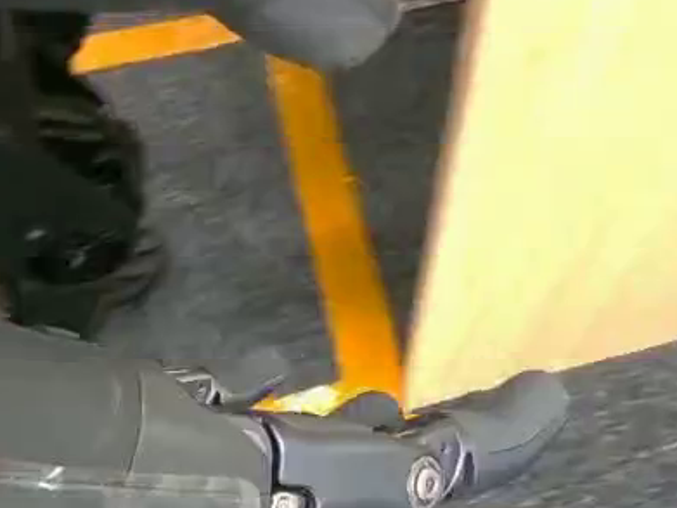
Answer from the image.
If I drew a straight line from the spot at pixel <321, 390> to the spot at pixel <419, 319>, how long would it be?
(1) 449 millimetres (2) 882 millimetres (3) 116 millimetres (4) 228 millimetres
(4) 228 millimetres
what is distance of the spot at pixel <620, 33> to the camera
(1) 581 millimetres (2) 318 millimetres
(2) 318 millimetres
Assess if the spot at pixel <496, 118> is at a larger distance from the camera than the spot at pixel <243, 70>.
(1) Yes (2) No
(2) No
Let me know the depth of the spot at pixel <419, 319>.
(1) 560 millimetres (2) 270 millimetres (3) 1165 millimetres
(1) 560 millimetres
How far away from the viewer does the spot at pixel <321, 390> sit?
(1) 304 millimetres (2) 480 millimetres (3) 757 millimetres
(3) 757 millimetres
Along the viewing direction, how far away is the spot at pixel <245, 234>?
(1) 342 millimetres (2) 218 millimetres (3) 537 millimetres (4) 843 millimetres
(4) 843 millimetres
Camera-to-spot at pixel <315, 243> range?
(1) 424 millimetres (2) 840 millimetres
(2) 840 millimetres
